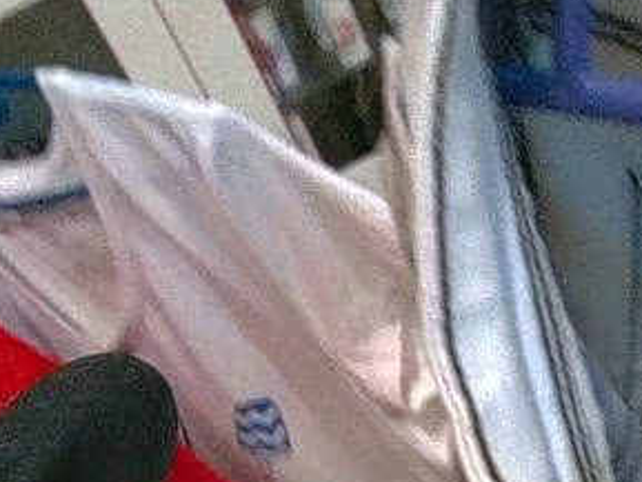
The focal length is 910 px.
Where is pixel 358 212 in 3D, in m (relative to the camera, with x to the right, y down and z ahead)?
(0.019, -0.013, 0.447)

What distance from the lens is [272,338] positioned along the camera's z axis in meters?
0.507

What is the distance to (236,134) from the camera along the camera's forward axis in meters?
0.434

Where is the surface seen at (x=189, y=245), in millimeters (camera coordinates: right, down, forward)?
(-69, 4, 485)

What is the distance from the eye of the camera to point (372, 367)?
48.9 cm

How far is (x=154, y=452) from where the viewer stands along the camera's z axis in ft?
0.306

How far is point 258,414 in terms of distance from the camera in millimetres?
554

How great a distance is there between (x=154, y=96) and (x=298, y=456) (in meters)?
0.250

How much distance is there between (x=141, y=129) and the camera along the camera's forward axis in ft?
1.479

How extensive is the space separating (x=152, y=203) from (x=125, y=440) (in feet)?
1.308

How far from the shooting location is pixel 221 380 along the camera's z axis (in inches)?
21.54

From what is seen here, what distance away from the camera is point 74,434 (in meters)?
0.076

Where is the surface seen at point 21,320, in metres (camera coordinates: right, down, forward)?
(-0.189, 0.052, 0.577)

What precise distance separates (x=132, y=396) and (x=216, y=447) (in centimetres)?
51.3

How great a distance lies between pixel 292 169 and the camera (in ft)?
1.465
